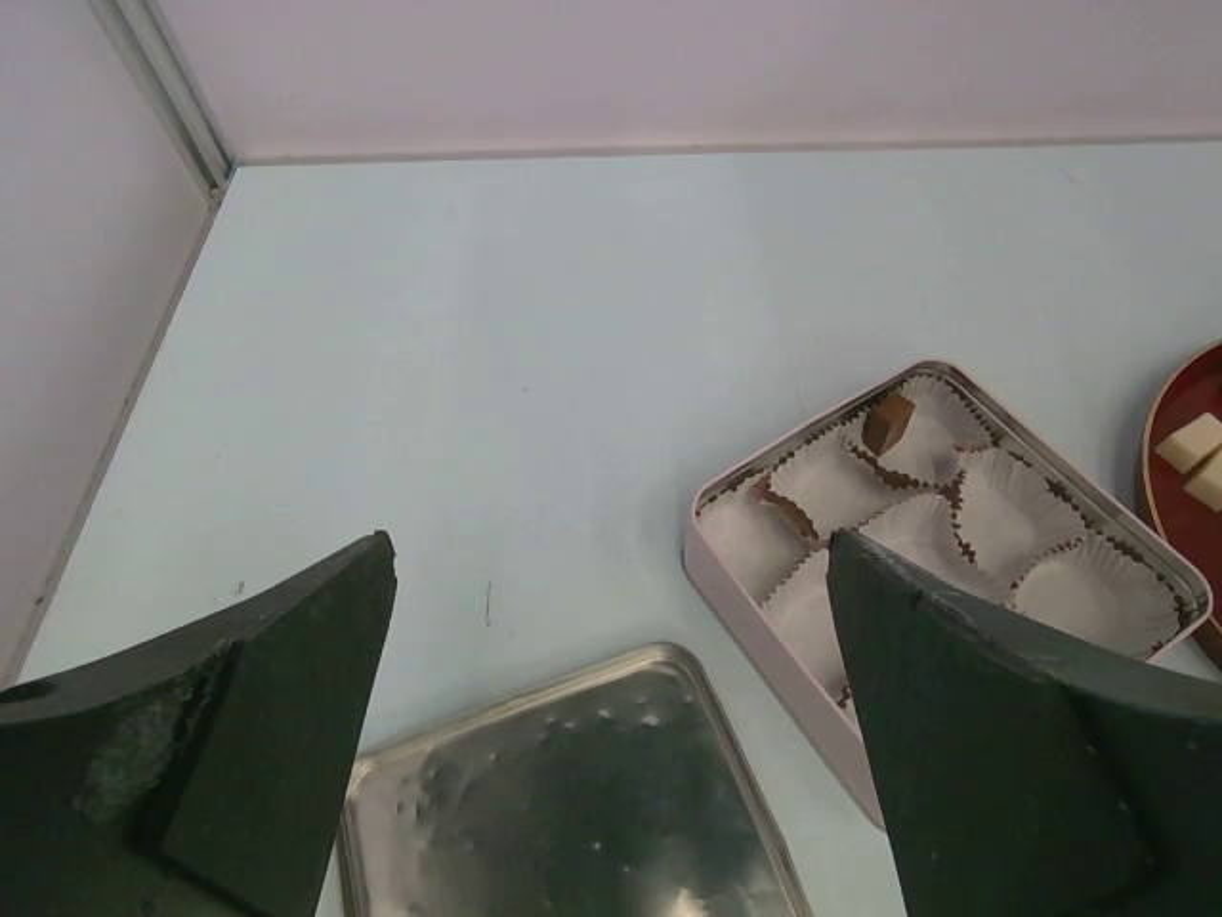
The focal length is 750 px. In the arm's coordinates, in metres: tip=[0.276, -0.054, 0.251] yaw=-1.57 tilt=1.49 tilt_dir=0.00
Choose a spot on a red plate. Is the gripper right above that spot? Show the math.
Red plate: at (1169, 511)
Spot straight below the gripper: (628, 793)
Offset right in the picture ≈ 0.303 m
Offset up in the picture ≈ 0.142 m
Picture right, in the arm's axes = (cos(yaw), sin(yaw)) = (cos(-1.57), sin(-1.57)) = (0.001, -1.000)
Picture up, in the arm's axes = (-sin(yaw), cos(yaw)) = (1.000, 0.001)
Move = offset right × picture right + offset up × picture up = 0.303 × (0.001, -1.000) + 0.142 × (1.000, 0.001) = (0.142, -0.303) m
Target = tip + move = (0.276, -0.054) + (0.142, -0.303) = (0.418, -0.357) m
Distance to move = √(0.142² + (-0.303)²) = 0.335 m
Lined up (within 0.02 m)? 0.335 ≥ 0.02, so no
